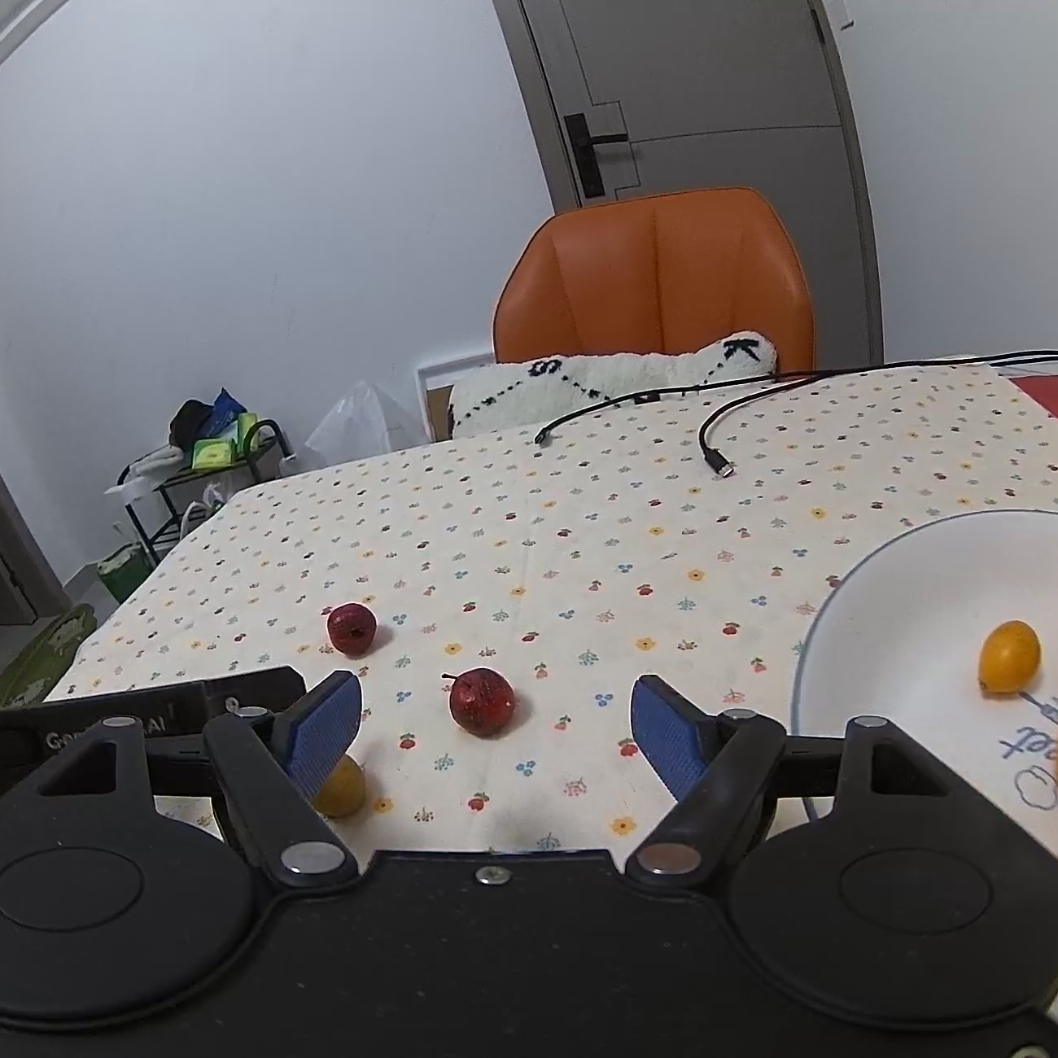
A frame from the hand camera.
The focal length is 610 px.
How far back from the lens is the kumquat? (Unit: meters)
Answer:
0.148
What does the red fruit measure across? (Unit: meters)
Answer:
0.026
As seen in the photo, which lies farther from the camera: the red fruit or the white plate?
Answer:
red fruit
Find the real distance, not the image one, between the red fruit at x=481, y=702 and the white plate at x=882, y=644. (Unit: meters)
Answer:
0.148
